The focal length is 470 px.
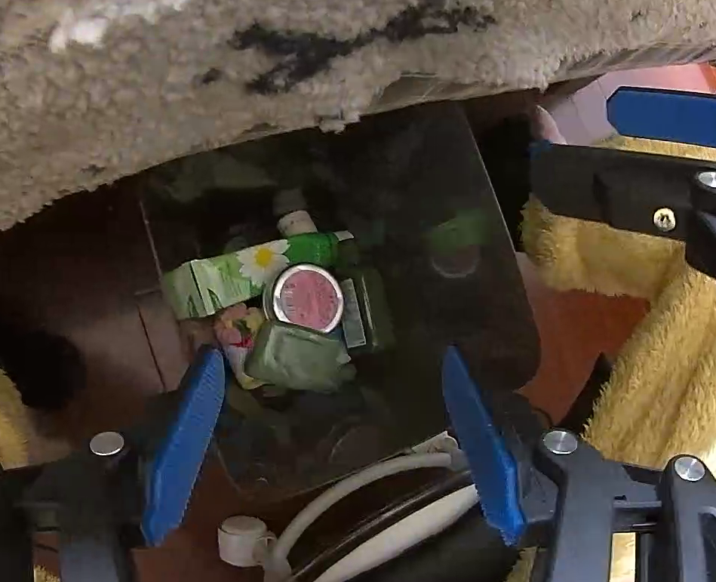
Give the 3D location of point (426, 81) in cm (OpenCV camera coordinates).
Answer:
(3.0, -8.8, 18.2)

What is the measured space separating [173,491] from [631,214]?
112 mm

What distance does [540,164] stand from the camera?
0.354ft

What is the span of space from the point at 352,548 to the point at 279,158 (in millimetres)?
326

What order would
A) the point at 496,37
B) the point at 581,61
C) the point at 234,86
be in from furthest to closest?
the point at 581,61
the point at 496,37
the point at 234,86

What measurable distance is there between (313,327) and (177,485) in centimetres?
31.4

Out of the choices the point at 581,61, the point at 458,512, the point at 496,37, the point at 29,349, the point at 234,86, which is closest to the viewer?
the point at 234,86

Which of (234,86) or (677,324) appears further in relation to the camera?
(677,324)

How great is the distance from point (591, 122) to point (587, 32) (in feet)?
1.381

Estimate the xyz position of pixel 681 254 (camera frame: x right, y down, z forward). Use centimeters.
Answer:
(22.5, -1.8, 26.6)

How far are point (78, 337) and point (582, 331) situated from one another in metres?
0.558

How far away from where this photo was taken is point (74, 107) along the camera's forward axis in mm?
103

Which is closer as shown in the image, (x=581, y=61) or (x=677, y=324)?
(x=581, y=61)

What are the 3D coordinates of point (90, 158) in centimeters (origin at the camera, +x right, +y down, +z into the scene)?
(-9.1, -4.3, 13.5)

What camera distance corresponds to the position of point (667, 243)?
0.905 ft

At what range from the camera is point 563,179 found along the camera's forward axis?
106mm

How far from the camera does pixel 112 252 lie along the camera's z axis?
39.8 cm

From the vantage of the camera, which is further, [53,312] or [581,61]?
[53,312]

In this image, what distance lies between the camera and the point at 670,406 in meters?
0.227

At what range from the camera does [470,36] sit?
151 mm

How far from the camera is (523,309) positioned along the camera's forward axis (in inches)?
10.71

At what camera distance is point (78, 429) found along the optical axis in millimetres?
369

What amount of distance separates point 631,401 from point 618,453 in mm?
33
